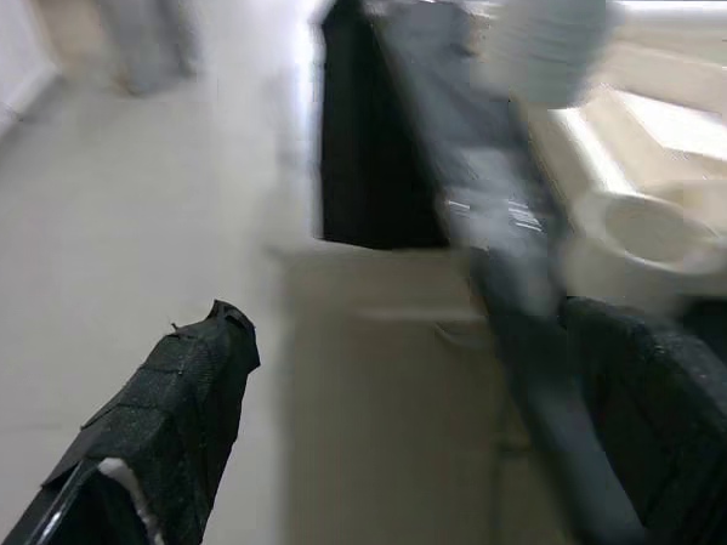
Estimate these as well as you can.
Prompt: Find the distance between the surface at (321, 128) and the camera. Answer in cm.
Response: 92.1

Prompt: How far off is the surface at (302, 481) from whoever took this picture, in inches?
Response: 33.1

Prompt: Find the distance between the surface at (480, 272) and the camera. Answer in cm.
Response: 26.5

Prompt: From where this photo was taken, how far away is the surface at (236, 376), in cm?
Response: 9.1

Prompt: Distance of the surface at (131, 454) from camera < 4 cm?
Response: no

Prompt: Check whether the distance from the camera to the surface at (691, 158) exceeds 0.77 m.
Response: no

